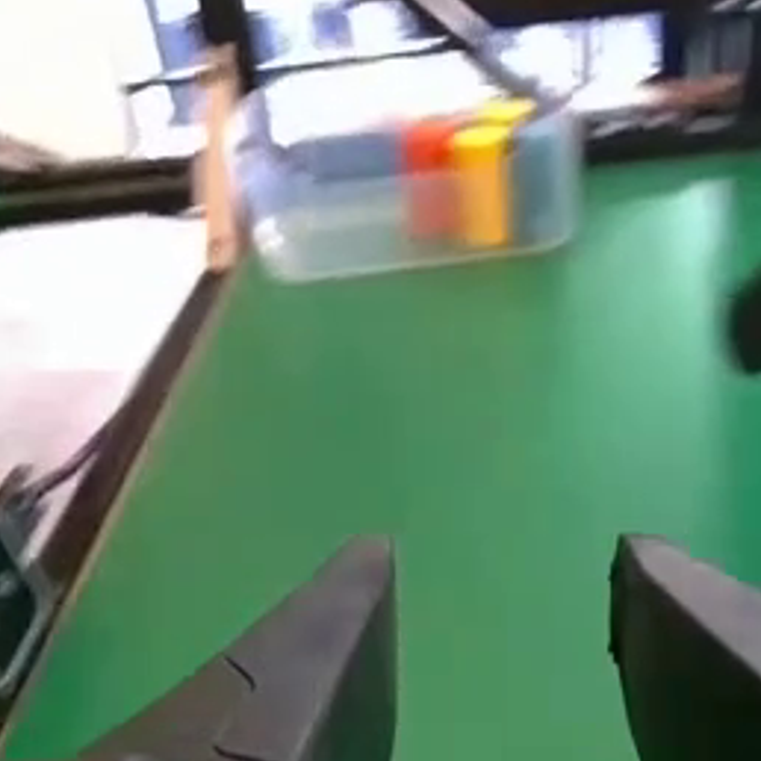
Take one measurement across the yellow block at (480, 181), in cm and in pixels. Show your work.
Physical span ≈ 6.6 cm
Opposite edges: (480, 125), (480, 246)
Span in the image = 246 - 125 = 121 px
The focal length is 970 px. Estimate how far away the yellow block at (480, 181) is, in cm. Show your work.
Depth = focal length × physical span / span in the image = 970 × 6.6 / 121 = 52.9 cm
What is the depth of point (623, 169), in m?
0.646
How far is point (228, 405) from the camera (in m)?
0.452
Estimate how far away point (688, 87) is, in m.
0.701
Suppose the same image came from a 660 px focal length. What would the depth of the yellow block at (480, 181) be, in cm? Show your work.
Depth = focal length × physical span / span in the image = 660 × 6.6 / 121 = 36.0 cm
